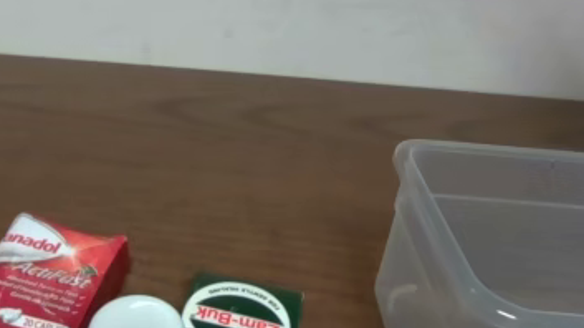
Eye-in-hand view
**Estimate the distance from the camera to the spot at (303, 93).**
59.4 cm

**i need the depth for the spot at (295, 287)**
34.1 cm

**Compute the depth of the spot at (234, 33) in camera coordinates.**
58.6 cm

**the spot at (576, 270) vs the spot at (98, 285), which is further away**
the spot at (576, 270)

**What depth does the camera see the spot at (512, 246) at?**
35.3 cm

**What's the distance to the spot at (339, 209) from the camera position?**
42.0 cm

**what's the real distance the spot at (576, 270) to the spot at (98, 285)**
29.7 cm

